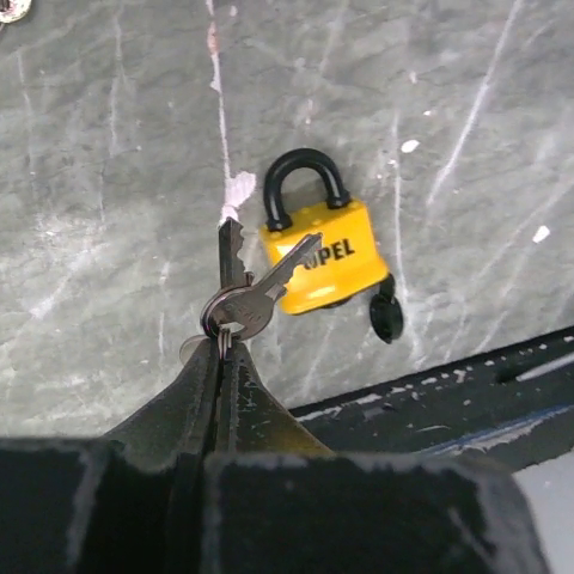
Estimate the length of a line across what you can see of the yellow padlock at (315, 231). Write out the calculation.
Real size ~ 6.4 cm
Edges: (289, 151), (339, 301)
Size in pixels = sqrt((339 - 289)**2 + (301 - 151)**2) = 158 px
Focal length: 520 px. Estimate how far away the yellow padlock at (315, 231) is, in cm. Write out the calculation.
Depth = focal length * real size / size in pixels = 520 * 6.4 / 158 = 21.1 cm
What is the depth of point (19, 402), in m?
0.23
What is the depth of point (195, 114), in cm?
19.5
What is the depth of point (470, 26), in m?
0.21
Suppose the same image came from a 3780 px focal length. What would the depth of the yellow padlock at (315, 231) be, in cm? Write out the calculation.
Depth = focal length * real size / size in pixels = 3780 * 6.4 / 158 = 153.1 cm
